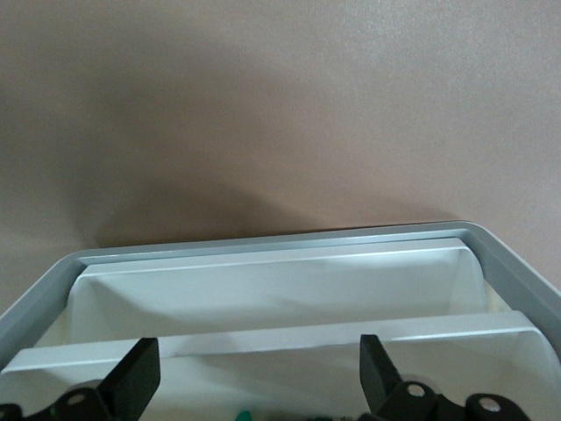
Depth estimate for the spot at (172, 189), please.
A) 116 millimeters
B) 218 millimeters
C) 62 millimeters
B
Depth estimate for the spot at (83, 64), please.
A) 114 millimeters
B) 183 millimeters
B
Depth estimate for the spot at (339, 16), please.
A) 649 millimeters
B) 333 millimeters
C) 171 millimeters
C
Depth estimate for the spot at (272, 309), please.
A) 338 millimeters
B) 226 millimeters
B
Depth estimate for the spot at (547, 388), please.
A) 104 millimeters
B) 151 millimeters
B
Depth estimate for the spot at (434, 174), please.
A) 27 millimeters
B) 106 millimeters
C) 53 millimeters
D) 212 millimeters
D
